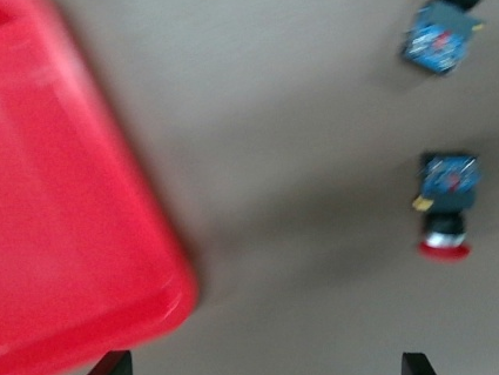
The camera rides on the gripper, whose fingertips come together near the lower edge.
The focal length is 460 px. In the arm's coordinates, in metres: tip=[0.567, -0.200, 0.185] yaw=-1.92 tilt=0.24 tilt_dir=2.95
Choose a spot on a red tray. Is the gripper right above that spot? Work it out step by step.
Red tray: pixel (52, 263)
Going straight down, the gripper lands at: (273, 193)
Offset right in the picture ≈ -0.172 m
Offset up in the picture ≈ -0.050 m
Picture right, in the arm's axes = (cos(yaw), sin(yaw)) = (cos(-1.92), sin(-1.92)) = (-0.342, -0.940)
Picture up, in the arm's axes = (-sin(yaw), cos(yaw)) = (0.940, -0.342)
Move = offset right × picture right + offset up × picture up = -0.172 × (-0.342, -0.940) + (-0.050) × (0.940, -0.342) = (0.012, 0.179) m
Goal = tip + move = (0.567, -0.200) + (0.012, 0.179) = (0.579, -0.021) m
Length of the move = √(0.012² + 0.179²) = 0.179 m
Lined up (within 0.02 m)? 0.179 ≥ 0.02, so no
